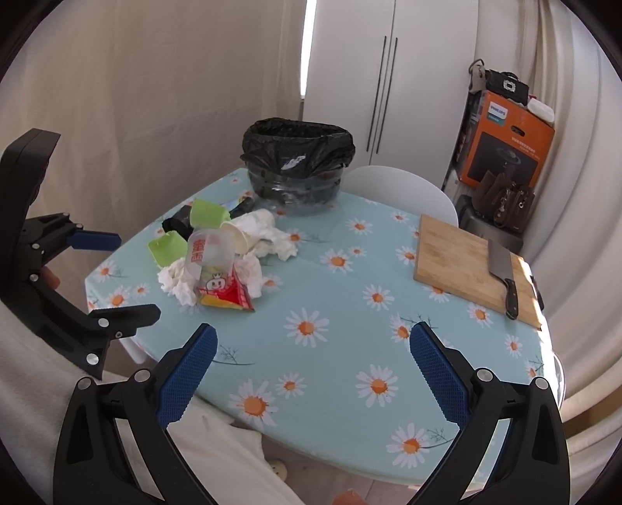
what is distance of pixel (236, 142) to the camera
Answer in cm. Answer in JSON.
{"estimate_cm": 96.2}
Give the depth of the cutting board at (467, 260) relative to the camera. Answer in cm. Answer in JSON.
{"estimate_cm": 45.9}
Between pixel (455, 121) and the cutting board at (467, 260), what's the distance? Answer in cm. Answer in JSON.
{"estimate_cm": 110.7}
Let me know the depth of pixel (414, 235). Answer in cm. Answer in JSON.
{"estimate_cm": 53.5}
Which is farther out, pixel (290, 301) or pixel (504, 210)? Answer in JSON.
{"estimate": "pixel (504, 210)"}
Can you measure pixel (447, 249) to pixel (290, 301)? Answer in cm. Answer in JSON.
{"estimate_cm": 36.9}
